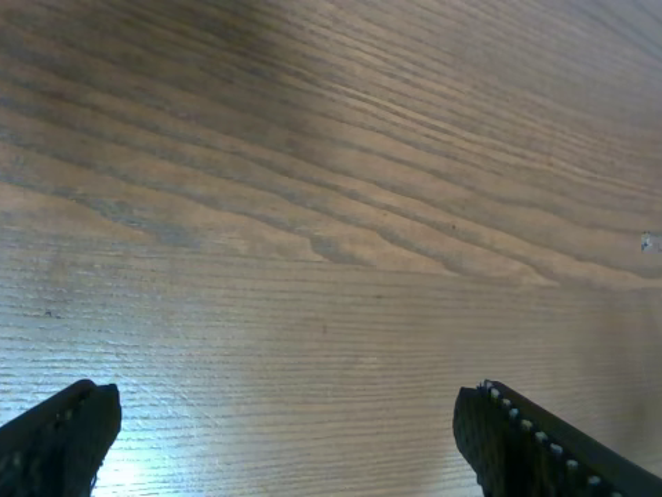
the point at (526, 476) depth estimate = 8.4 cm
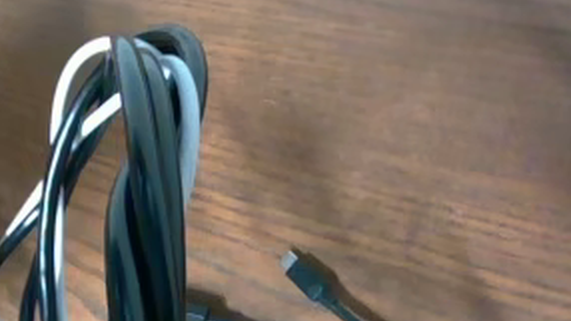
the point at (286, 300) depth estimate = 29.1 cm
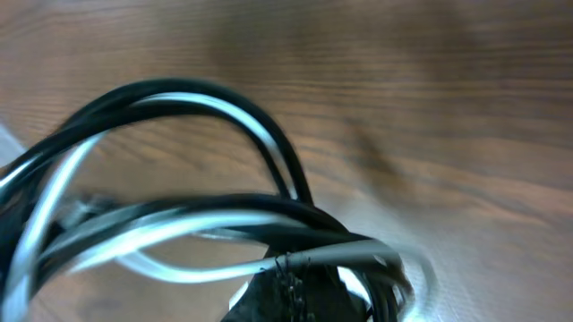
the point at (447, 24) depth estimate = 20.4 cm
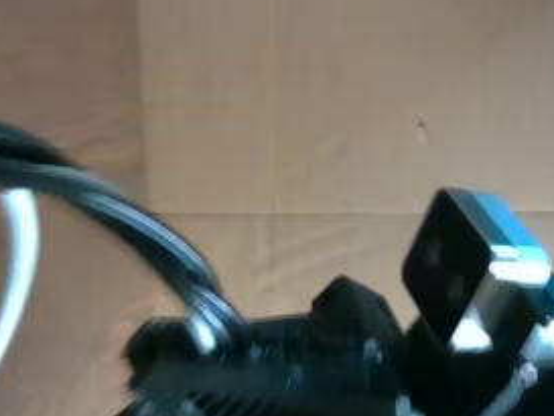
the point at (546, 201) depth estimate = 86.3 cm
